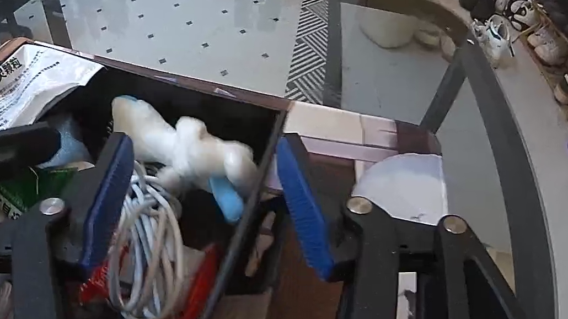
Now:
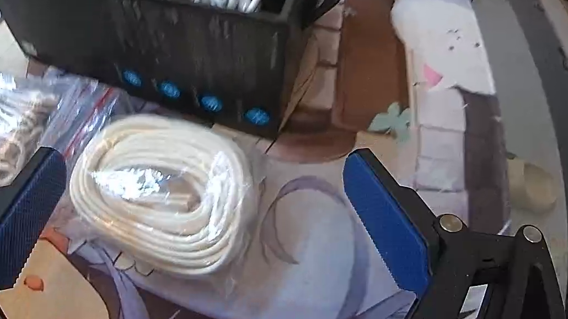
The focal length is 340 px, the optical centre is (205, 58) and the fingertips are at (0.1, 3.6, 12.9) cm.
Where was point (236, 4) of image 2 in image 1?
[144, 310]
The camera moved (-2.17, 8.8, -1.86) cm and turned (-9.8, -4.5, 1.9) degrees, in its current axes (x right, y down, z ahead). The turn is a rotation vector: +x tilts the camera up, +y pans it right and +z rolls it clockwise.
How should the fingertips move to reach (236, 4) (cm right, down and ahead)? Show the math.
Same point in image 1: (144, 310)
Lens distortion: too large to triangulate
Depth by eye: about 12.6 cm
Right of the camera = (x - centre x) * depth / focal length = (236 - 205) * 12.6 / 340 = 1.1 cm
Down from the camera = (y - centre y) * depth / focal length = (4 - 58) * 12.6 / 340 = -2.0 cm
Offset = (right, down, depth) - fingertips = (1.1, -2.0, 12.6) - (0.1, 3.6, 12.9) = (1.0, -5.6, -0.3) cm
Is that point where the fingertips would close? no
